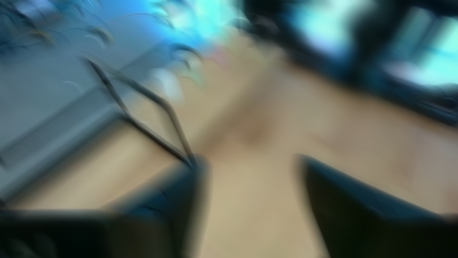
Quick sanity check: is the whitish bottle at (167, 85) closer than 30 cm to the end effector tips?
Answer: no
